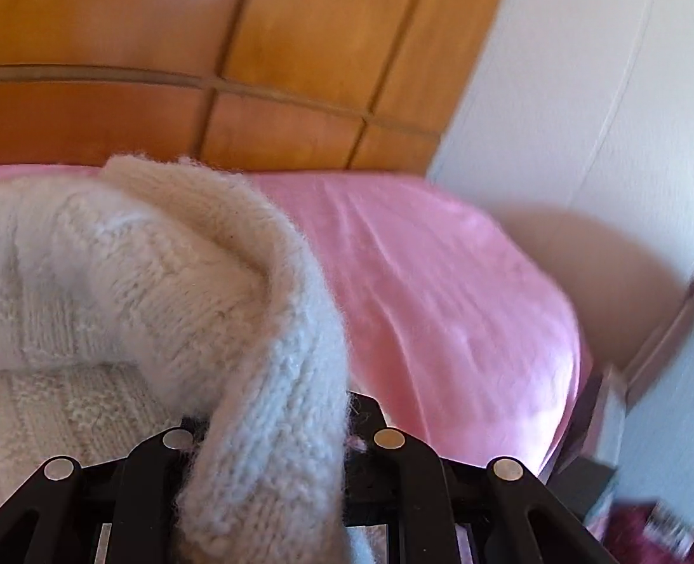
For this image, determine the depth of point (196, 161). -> ~22.7 inches
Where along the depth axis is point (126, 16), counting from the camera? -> ~13.6 inches
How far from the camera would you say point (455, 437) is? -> ~12.8 inches
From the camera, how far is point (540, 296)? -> ~29.4 inches
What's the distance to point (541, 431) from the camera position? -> ~16.5 inches
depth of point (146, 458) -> ~2.6 inches
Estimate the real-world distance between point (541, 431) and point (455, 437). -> ~7.0 inches
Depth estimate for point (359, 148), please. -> ~34.0 inches
